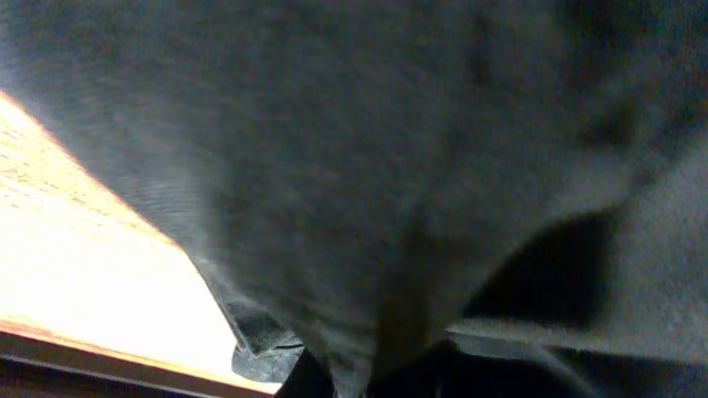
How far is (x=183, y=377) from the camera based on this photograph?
0.122 metres

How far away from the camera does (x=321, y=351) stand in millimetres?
70

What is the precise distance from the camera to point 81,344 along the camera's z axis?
104 millimetres

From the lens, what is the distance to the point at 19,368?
104 millimetres

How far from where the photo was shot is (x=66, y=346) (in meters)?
0.104

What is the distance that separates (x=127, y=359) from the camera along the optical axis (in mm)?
112

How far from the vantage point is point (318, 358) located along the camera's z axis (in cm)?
6.6

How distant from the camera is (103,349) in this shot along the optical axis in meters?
0.107

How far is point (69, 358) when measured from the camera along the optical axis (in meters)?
0.105
